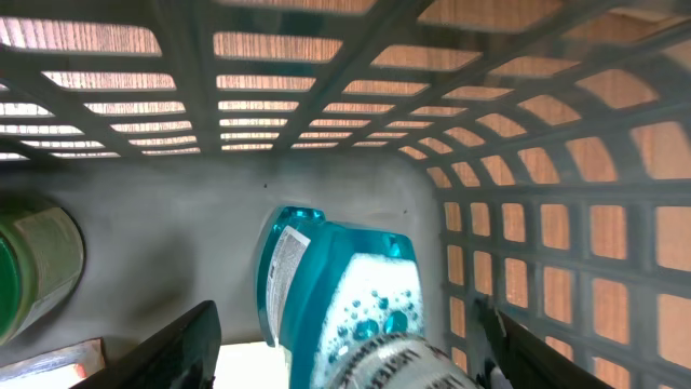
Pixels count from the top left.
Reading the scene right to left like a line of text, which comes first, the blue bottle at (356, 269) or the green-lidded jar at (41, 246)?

the blue bottle

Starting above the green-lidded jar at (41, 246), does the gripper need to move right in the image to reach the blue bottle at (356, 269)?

yes

